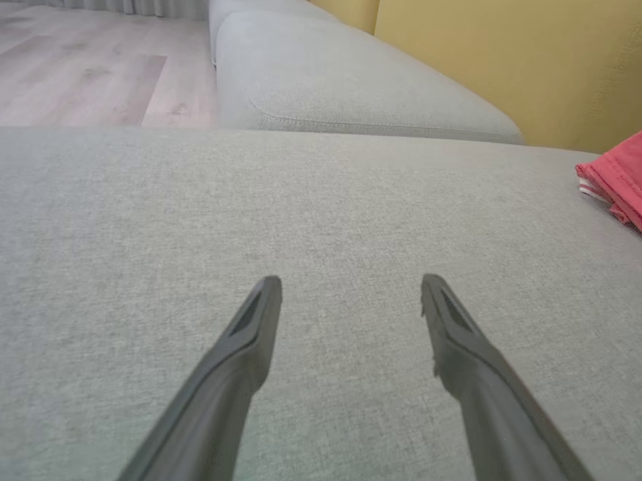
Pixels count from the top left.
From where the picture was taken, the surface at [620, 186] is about 28 cm away.
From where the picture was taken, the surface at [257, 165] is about 28 cm away.
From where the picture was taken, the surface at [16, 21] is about 227 cm away.
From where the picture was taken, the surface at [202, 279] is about 18 cm away.
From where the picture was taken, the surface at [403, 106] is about 60 cm away.
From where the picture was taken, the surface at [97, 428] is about 12 cm away.
